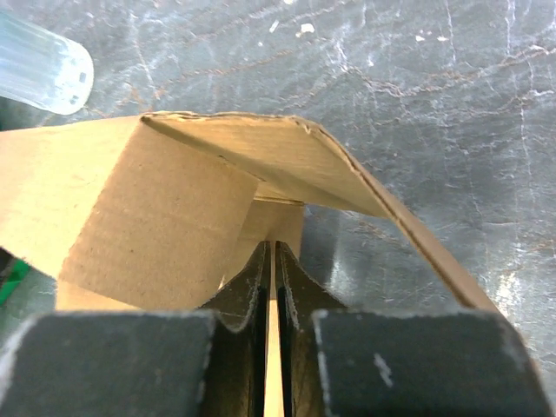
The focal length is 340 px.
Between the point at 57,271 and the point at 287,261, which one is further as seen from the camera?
the point at 287,261

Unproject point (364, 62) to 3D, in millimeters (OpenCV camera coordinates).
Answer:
(47, -79, 181)

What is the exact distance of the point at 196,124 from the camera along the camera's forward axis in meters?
0.09

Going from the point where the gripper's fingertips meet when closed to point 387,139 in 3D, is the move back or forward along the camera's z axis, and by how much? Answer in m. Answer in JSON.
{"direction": "forward", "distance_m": 0.024}

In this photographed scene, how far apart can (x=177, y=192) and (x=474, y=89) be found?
0.14 metres

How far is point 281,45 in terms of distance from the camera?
0.20m

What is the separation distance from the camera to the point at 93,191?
0.299ft

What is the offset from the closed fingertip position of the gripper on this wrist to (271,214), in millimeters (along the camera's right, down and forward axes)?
(0, -16, 5)

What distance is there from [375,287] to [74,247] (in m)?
0.14

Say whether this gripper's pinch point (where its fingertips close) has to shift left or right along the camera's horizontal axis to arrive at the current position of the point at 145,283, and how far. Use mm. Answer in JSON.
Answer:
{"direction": "left", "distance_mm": 33}

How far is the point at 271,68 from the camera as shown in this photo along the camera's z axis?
0.21 m

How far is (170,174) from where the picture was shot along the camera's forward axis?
99 millimetres

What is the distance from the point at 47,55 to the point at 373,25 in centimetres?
24.3

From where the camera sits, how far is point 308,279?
10.2 cm

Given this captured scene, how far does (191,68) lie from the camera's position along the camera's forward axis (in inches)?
9.41

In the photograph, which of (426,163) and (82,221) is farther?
(426,163)

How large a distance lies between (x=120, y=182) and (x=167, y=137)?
1.9cm

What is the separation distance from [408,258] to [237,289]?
104mm

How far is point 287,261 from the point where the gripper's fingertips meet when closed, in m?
0.03

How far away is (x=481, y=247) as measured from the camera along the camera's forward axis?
0.15 m

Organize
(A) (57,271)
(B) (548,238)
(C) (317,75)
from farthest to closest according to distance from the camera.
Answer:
(C) (317,75) → (B) (548,238) → (A) (57,271)

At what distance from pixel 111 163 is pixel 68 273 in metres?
0.03

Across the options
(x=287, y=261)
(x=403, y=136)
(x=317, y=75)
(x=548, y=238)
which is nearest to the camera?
(x=287, y=261)

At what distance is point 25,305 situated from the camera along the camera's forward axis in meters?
0.33

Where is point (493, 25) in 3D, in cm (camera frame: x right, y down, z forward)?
(9.9, -8.4, 15.3)

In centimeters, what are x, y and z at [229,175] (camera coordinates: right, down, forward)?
(-1.5, -1.1, 11.3)

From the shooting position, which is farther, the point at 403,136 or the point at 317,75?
the point at 317,75
